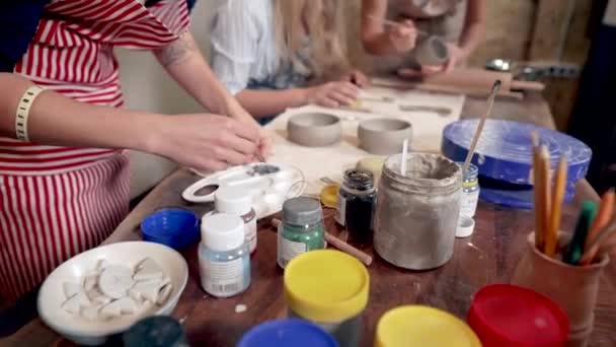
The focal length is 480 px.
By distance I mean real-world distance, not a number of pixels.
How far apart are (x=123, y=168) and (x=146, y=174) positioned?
1.14 meters

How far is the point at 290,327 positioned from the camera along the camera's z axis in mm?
451

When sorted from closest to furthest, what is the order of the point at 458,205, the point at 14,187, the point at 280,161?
the point at 458,205, the point at 14,187, the point at 280,161

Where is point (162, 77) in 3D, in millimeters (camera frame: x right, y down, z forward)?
(-649, -427, 2129)

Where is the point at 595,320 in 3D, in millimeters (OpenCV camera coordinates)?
(351, 179, 583)

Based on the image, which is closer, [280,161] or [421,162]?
[421,162]

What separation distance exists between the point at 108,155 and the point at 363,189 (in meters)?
0.54

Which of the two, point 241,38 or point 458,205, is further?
point 241,38

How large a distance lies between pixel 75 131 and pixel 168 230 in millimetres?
195

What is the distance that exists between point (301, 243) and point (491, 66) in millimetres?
1275

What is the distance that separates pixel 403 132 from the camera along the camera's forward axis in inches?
40.8

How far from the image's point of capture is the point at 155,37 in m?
0.92

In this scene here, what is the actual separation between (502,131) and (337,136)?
1.17 ft

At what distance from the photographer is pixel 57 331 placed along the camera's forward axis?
521 millimetres

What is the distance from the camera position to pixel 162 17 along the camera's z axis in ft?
3.18

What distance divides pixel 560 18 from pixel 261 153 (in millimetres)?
1982

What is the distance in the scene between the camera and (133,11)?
2.71ft

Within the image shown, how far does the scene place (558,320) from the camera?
46 centimetres

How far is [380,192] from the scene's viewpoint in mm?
652

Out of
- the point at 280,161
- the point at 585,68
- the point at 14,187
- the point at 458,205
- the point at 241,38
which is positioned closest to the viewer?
the point at 458,205

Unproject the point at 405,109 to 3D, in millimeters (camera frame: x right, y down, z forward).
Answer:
(277, -182, 1353)

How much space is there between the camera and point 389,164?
2.15 ft
